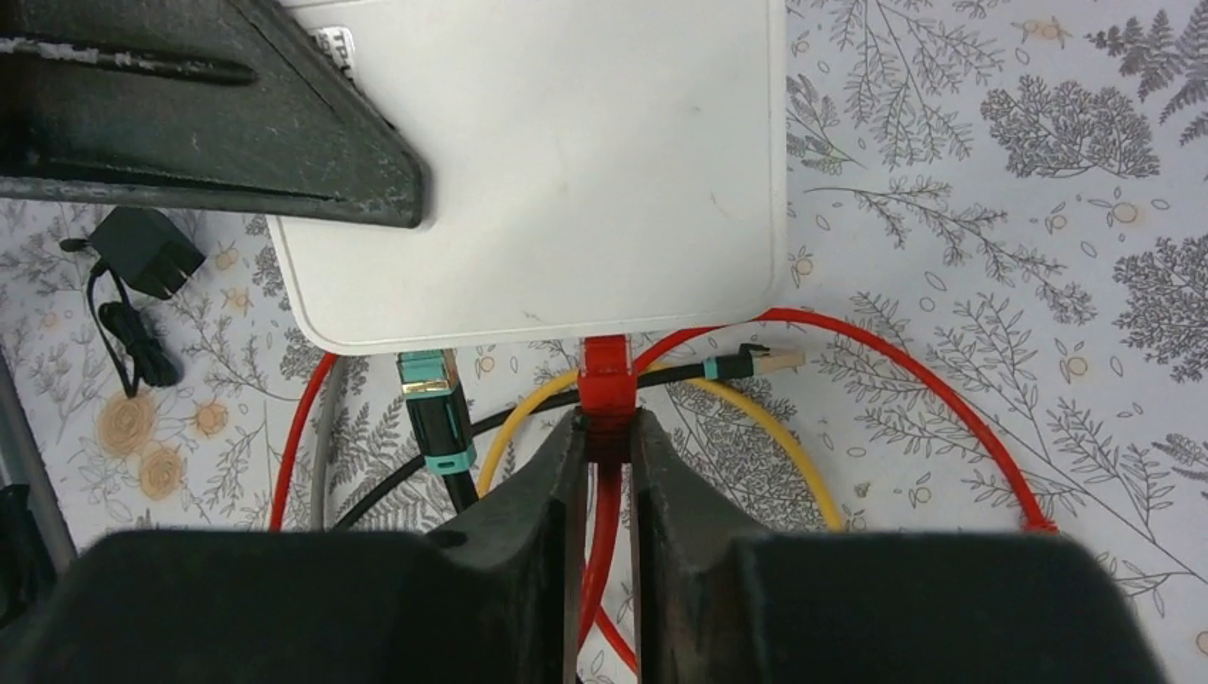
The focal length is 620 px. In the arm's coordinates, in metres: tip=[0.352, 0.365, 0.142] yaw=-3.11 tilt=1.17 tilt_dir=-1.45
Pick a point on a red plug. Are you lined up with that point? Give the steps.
Red plug: at (607, 375)
Spot straight below the gripper: (606, 424)
Gap right in the picture ≈ 0.003 m
Gap up in the picture ≈ 0.008 m
Picture right, in the arm's axes = (cos(yaw), sin(yaw)) = (cos(-3.11), sin(-3.11)) = (-1.000, -0.032)
Picture up, in the arm's axes = (-sin(yaw), cos(yaw)) = (0.032, -1.000)
Move = gap right × picture right + gap up × picture up = 0.003 × (-1.000, -0.032) + 0.008 × (0.032, -1.000) = (-0.003, -0.008) m
Target = tip + move = (0.352, 0.365) + (-0.003, -0.008) = (0.349, 0.357) m
Distance to move = √((-0.003)² + (-0.008)²) = 0.009 m
Lined up (within 0.02 m)? 0.009 < 0.02, so yes
